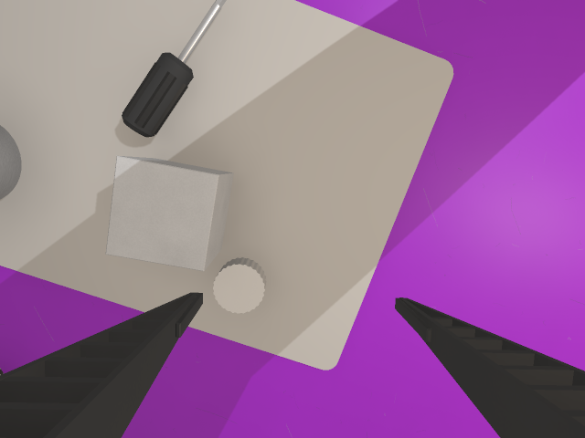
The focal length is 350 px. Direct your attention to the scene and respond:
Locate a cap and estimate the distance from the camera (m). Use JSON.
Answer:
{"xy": [239, 286], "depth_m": 0.238}

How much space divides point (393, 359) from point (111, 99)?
27.6 centimetres

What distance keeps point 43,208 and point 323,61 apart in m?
0.218

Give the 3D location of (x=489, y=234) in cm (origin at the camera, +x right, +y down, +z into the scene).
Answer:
(14.4, 1.2, 25.6)

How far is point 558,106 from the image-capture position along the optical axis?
0.799 feet

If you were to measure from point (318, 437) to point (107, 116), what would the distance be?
0.938 feet

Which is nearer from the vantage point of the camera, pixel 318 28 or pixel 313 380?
pixel 318 28

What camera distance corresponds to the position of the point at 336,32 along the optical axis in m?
0.232

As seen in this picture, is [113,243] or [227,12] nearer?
[113,243]

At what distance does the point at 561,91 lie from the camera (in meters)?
0.242

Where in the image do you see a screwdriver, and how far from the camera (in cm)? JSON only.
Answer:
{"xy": [164, 84], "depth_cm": 21.2}

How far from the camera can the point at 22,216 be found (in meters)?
0.246

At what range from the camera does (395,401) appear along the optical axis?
0.275 meters

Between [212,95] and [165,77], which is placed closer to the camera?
[165,77]

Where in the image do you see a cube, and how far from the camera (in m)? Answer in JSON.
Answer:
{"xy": [167, 212], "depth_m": 0.192}

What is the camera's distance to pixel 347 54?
0.234m

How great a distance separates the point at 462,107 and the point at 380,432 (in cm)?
25.4

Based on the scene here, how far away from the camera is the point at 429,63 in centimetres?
23.5

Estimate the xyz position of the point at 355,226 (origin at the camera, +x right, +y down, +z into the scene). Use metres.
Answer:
(0.045, 0.006, 0.251)

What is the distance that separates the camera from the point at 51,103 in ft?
0.772
